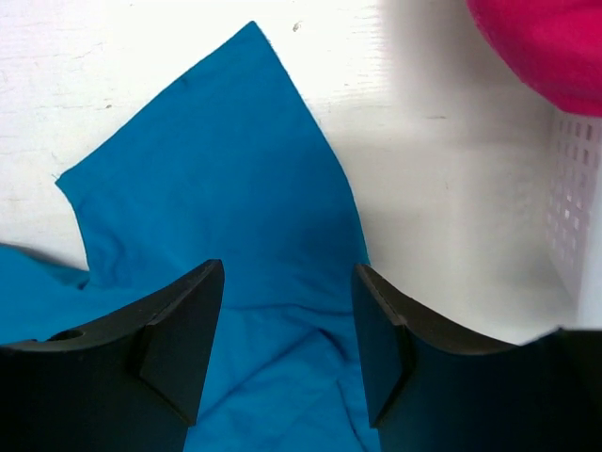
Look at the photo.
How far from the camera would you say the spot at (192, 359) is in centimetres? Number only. 11.2
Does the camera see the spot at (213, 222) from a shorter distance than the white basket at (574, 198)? no
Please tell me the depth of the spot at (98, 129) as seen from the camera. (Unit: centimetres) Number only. 23.1
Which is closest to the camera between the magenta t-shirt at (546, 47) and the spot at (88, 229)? magenta t-shirt at (546, 47)
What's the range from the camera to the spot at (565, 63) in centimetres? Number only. 10.5
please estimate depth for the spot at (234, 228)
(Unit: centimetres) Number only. 24.6
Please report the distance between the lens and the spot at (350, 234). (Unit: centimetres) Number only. 24.3
